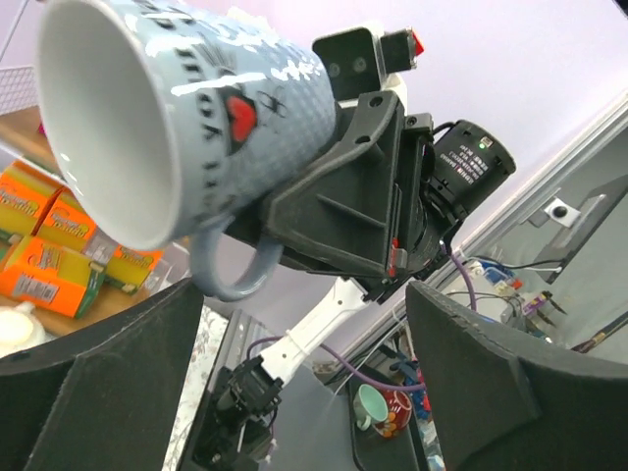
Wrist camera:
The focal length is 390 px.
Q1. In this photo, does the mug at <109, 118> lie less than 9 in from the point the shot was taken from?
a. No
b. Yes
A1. b. Yes

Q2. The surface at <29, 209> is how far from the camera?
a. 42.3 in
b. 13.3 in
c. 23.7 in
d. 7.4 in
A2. c. 23.7 in

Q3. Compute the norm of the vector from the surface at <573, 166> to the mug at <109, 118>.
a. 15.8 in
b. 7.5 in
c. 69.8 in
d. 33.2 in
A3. d. 33.2 in

